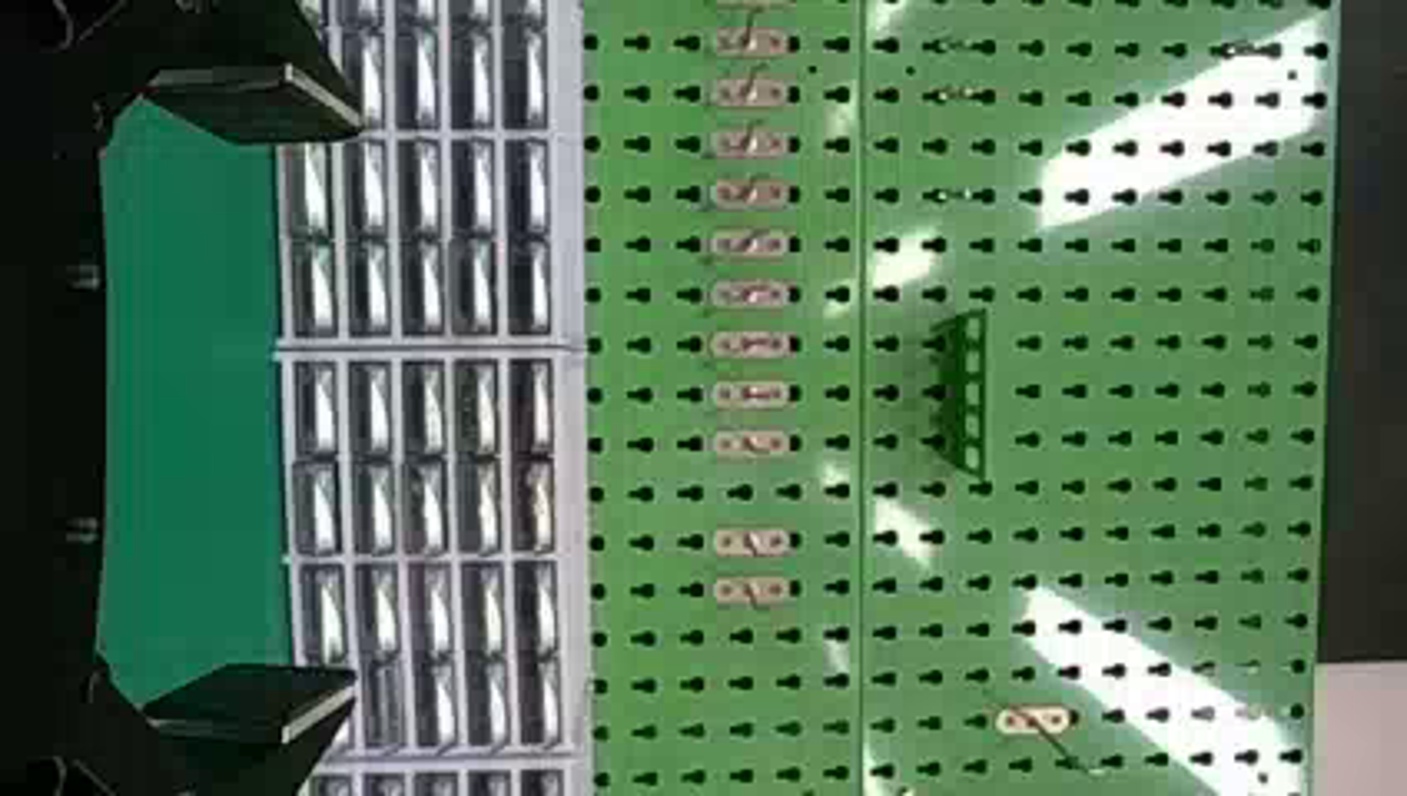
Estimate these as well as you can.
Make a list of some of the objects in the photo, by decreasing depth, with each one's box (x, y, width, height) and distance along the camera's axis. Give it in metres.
silver metal part: [996, 706, 79, 30]; 0.742 m
silver metal part: [713, 577, 77, 30]; 0.727 m
silver metal part: [713, 527, 80, 30]; 0.726 m
silver metal part: [713, 431, 77, 27]; 0.723 m
silver metal part: [713, 381, 80, 30]; 0.721 m
green plastic rack: [584, 0, 753, 796]; 0.717 m
silver metal part: [710, 279, 83, 29]; 0.717 m
silver metal part: [710, 332, 86, 26]; 0.717 m
silver metal part: [710, 229, 83, 30]; 0.714 m
silver metal part: [710, 179, 80, 30]; 0.711 m
silver metal part: [710, 129, 83, 30]; 0.709 m
silver metal part: [713, 76, 77, 33]; 0.707 m
silver metal part: [713, 27, 77, 29]; 0.705 m

